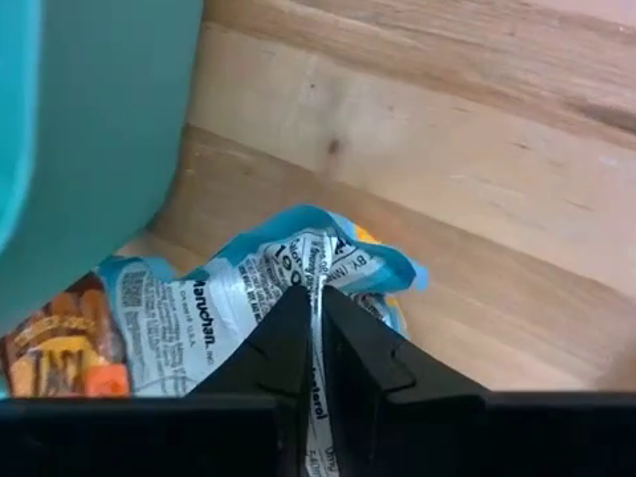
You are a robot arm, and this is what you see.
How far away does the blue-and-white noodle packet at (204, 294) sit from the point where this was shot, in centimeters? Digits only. 11.9
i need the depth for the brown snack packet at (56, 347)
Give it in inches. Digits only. 6.8
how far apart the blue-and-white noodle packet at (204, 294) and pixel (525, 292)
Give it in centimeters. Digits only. 9.3
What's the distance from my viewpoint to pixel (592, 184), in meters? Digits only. 0.119
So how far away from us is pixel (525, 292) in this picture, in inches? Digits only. 5.2
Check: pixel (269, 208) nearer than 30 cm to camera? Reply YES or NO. YES.
